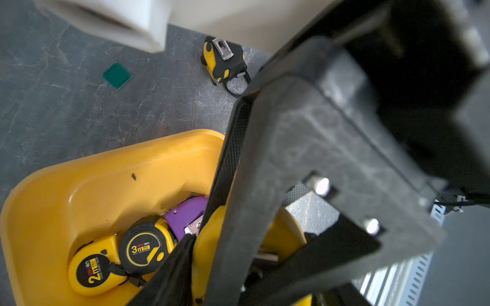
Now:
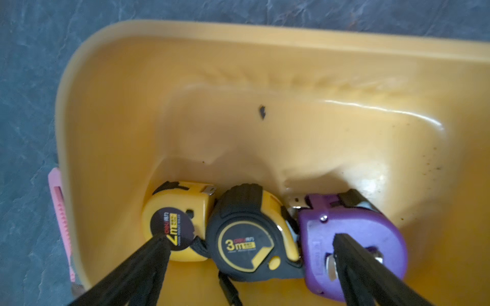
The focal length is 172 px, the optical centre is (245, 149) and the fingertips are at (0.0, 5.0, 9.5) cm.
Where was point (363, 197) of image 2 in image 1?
[194, 193]
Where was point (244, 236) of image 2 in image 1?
[143, 242]
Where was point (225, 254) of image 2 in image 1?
[131, 258]
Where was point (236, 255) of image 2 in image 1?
[137, 255]
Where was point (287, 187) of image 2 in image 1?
[163, 208]
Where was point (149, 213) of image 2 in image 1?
[74, 268]
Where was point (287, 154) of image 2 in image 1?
[156, 191]
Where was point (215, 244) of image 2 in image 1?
[125, 254]
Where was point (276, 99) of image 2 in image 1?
[139, 167]
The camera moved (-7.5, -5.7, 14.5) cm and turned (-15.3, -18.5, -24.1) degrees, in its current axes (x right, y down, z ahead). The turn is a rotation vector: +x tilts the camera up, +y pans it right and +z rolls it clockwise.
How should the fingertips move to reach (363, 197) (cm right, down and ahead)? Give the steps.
In image 1: (194, 193)
Lens distortion: small
Corrected for the turn = (194, 193) rotated by (15.3, 18.5, 24.1) degrees = (247, 134)
Shift in x = 247 − 363 = -116 px
Pixels from centre = 247 − 245 = 2 px
Depth = (focal length × move right − pixels from centre × move ahead) / shift = (172 × (-7.5) − 2 × 14.5) / (-116) = (-1290 − 29) / (-116) = -1319 / (-116) = 11.4 cm
Right of the camera ≈ 7.8 cm
Down from the camera ≈ 3.0 cm
Offset = (right, down, depth) − fingertips = (7.8, 3.0, 11.4) − (0.0, 5.0, 9.5) = (7.8, -2.0, 1.9) cm
Between the fingers? no
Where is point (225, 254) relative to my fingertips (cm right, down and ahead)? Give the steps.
In image 1: (131, 258)
Lens distortion: small
Corrected for the turn = (131, 258) rotated by (15.3, 18.5, 24.1) degrees = (186, 160)
Shift in y = 160 − 254 = -94 px
Pixels from centre = 160 − 149 = 11 px
Depth = (focal length × move down − pixels from centre × move ahead) / shift = (172 × (-5.7) − 11 × 14.5) / (-94) = (-980.4 − 159.5) / (-94) = -1139.9 / (-94) = 12.1 cm
Right of the camera ≈ -1.4 cm
Down from the camera ≈ 7.0 cm
Offset = (right, down, depth) − fingertips = (-1.4, 7.0, 12.1) − (0.0, 5.0, 9.5) = (-1.4, 2.0, 2.6) cm
Between the fingers? no
